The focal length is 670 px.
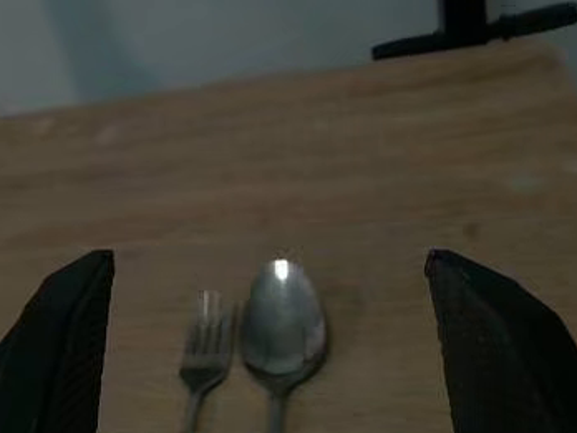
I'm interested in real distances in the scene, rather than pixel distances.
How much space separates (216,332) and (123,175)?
0.725 ft

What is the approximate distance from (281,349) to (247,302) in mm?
31

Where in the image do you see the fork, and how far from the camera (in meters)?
[206, 364], 0.304 meters

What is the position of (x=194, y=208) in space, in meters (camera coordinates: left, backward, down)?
(0.062, -0.439, -0.006)

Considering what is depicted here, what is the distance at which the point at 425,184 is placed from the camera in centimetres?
40.7

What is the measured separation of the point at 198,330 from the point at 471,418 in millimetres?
242

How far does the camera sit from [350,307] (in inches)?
12.77

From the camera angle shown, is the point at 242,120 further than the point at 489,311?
Yes

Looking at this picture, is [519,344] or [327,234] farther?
[327,234]

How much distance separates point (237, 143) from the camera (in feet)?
1.675

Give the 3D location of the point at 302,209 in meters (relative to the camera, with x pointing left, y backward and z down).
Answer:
(-0.008, -0.410, -0.005)

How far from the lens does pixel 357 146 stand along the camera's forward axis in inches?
18.33

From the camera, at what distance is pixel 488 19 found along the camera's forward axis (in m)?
0.852

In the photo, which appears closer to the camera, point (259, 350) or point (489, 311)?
point (489, 311)

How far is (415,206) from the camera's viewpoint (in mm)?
388

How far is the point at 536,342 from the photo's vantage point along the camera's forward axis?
3.37 inches

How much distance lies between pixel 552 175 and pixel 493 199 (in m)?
0.038

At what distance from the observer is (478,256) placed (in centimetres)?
33.8
